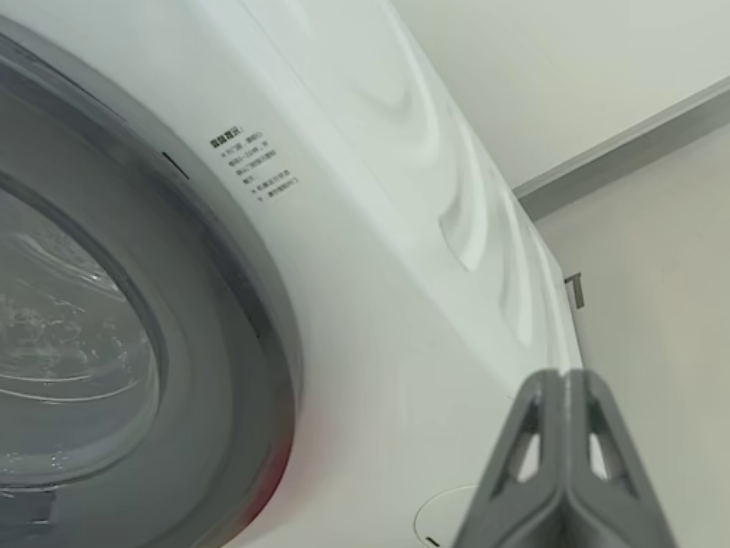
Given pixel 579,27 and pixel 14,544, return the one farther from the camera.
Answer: pixel 579,27
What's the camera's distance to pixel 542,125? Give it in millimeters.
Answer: 1061
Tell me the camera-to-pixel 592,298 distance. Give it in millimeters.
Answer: 910
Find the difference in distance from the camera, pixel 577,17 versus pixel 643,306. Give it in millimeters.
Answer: 145
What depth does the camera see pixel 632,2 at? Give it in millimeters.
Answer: 942
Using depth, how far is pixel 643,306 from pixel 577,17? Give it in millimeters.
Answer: 428
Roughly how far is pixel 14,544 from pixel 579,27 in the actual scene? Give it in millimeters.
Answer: 878
